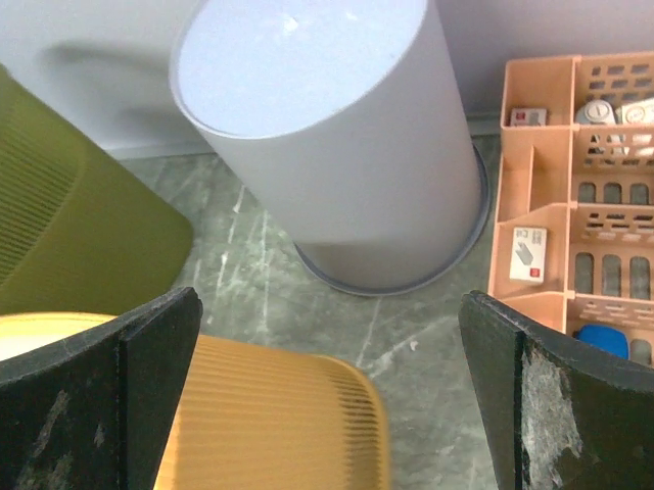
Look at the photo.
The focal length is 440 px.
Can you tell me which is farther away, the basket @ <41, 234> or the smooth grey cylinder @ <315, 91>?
the basket
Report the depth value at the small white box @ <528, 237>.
about 0.43 meters
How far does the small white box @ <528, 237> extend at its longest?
about 0.05 meters
